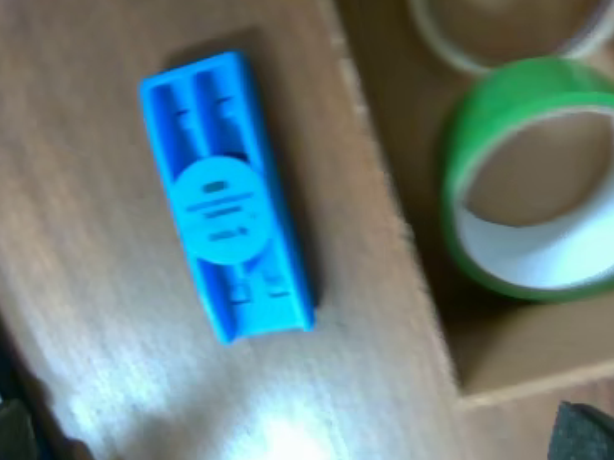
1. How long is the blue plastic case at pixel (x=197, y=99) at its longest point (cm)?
14.5cm.
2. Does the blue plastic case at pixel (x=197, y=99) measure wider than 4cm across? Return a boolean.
True
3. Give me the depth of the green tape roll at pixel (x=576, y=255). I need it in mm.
238mm.
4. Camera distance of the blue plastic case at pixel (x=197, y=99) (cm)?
26.8cm.
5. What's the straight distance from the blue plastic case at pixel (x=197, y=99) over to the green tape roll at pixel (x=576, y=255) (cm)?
19.1cm.
